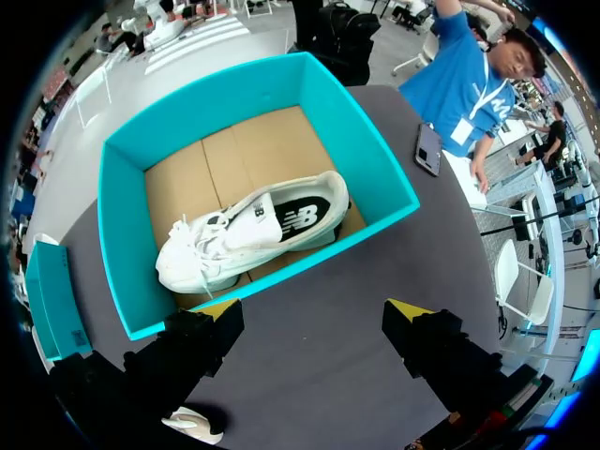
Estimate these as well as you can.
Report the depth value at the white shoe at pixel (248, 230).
approx. 20.1 cm
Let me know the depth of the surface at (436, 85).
approx. 46.4 cm
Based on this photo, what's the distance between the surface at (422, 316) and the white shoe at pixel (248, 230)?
approx. 17.8 cm
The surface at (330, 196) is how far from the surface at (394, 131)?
approx. 27.3 cm
